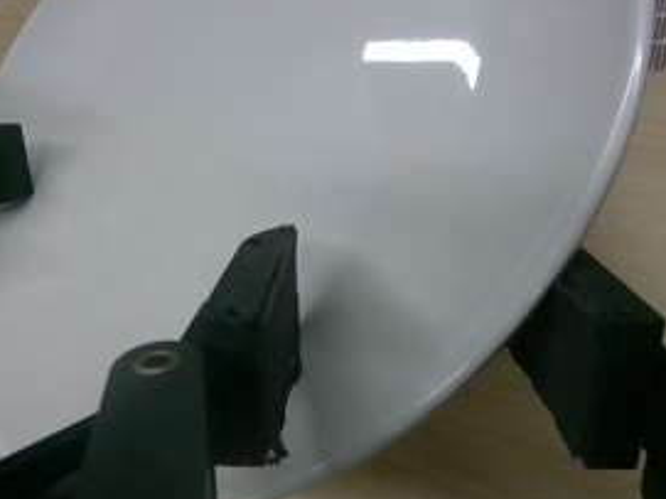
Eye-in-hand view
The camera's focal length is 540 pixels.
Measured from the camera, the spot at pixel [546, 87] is 88 mm away.
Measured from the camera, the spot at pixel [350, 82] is 128 mm away.
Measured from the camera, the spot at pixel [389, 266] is 97 mm away.
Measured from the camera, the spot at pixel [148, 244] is 144 mm away.
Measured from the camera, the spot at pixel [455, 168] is 96 mm away.
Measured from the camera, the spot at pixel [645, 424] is 70 mm away.
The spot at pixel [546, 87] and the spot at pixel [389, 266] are 41 mm apart.
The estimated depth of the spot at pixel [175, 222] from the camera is 143 mm.
